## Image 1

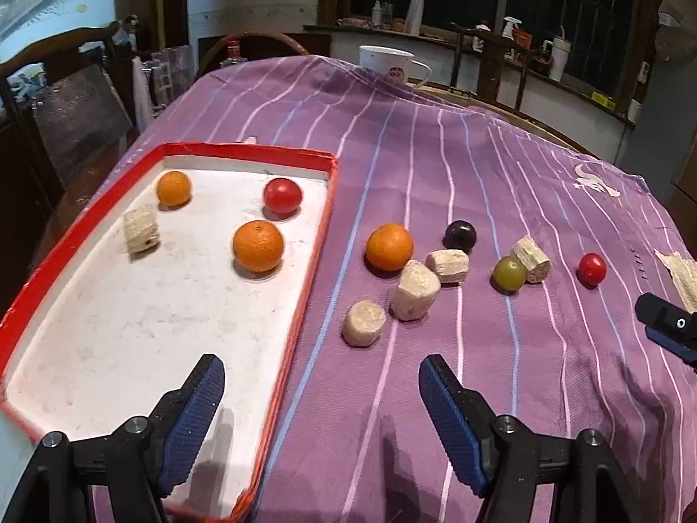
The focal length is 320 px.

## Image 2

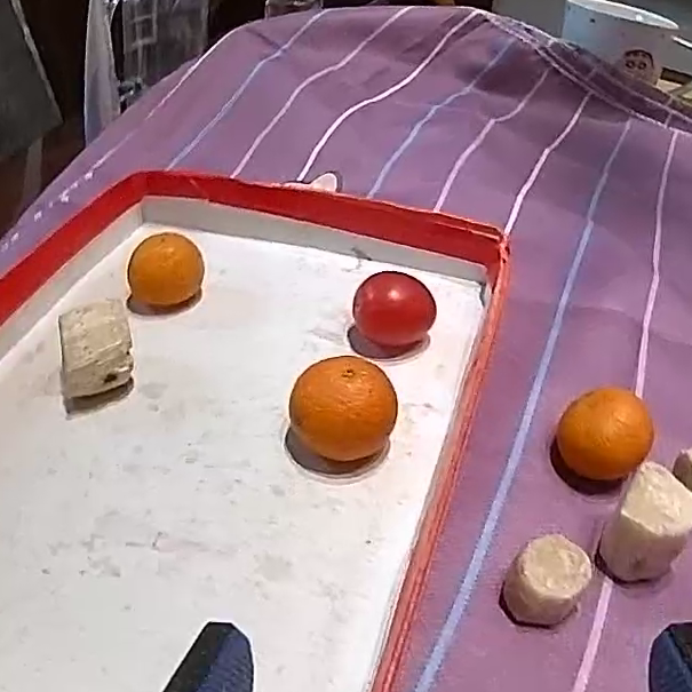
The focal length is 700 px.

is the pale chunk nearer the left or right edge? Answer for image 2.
right
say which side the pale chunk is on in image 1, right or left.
left
